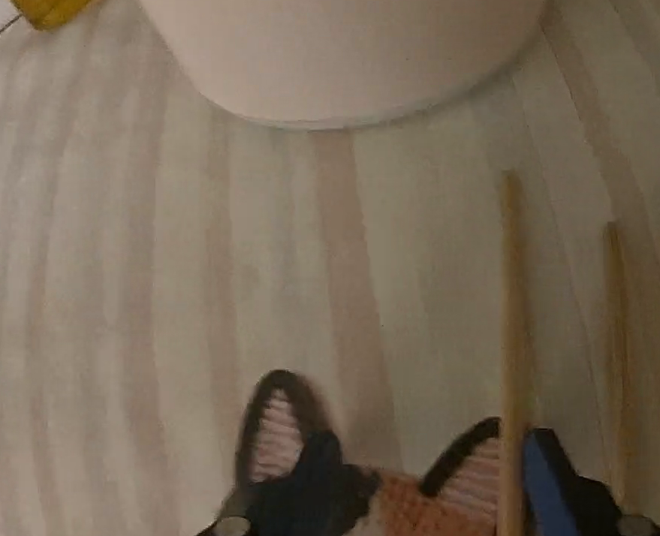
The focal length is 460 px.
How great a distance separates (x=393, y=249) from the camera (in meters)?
0.142

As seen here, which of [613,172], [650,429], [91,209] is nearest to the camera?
[650,429]

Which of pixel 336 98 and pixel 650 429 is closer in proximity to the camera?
pixel 650 429

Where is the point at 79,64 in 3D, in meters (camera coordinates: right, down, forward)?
(-0.153, -0.120, 0.223)

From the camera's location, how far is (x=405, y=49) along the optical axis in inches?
4.86

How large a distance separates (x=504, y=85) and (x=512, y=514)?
0.475ft

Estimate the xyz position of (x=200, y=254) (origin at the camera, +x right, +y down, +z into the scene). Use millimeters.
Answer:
(-46, -6, 160)

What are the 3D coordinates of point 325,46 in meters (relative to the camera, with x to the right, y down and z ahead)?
(-0.004, -0.063, 0.120)

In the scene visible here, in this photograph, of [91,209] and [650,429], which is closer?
[650,429]

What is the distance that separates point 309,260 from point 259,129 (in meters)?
0.059

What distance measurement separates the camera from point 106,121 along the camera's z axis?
0.198m

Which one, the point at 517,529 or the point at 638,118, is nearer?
the point at 517,529

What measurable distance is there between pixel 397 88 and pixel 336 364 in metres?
0.088

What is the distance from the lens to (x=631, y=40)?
14.4 cm

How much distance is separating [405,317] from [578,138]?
0.284ft

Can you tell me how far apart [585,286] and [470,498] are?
2.88 inches

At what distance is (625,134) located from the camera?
134 mm

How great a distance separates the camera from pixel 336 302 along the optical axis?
0.466 ft

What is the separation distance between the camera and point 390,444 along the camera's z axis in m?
0.126

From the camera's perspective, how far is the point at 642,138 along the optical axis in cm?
13.2

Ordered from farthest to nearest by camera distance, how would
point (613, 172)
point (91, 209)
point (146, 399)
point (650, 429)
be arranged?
point (91, 209) > point (146, 399) > point (613, 172) > point (650, 429)

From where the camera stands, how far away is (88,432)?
155mm

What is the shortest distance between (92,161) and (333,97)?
0.124m
